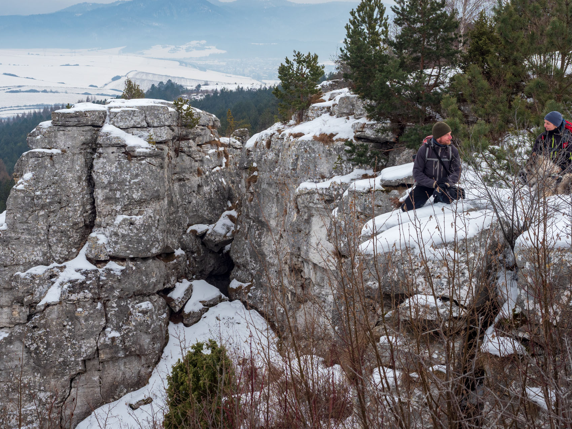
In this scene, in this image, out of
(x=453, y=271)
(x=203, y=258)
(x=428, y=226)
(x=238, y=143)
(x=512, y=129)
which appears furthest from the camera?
(x=238, y=143)

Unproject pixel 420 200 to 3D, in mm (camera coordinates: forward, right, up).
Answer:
(8285, 2858, 297)

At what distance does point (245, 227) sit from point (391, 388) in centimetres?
1667

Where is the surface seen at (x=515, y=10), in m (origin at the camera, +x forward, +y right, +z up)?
(11.41, 6.72, 5.96)

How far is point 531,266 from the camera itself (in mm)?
5639

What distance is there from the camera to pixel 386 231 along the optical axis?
7.52m

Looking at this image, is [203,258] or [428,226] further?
[203,258]

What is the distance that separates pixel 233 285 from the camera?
2140 cm

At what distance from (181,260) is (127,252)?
333 centimetres

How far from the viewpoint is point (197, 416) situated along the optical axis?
6.55 m

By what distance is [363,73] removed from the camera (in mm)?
14206

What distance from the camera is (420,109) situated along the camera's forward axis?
13168 mm

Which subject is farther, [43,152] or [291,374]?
[43,152]

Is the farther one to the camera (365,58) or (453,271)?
(365,58)

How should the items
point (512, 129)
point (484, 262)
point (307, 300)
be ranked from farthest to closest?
1. point (307, 300)
2. point (512, 129)
3. point (484, 262)

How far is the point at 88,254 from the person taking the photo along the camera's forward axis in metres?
17.2

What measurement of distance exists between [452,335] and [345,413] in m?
2.75

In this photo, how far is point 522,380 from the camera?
3.82m

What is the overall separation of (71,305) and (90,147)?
7.09 m

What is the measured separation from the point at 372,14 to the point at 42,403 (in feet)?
67.6

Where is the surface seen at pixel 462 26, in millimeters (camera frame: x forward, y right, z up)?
(25138, 11410, 12100)

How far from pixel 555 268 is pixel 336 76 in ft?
103

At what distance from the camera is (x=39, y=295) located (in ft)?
54.0
